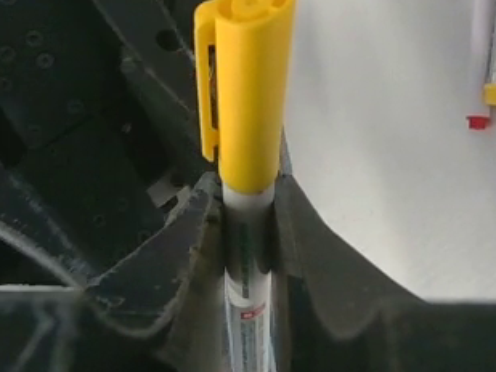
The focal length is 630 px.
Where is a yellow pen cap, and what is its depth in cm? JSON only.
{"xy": [244, 26], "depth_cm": 8.7}
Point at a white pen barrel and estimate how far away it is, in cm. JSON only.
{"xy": [248, 210], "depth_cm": 12.1}
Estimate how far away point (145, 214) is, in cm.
19.4
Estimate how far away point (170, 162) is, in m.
0.206
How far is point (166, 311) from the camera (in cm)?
6.8
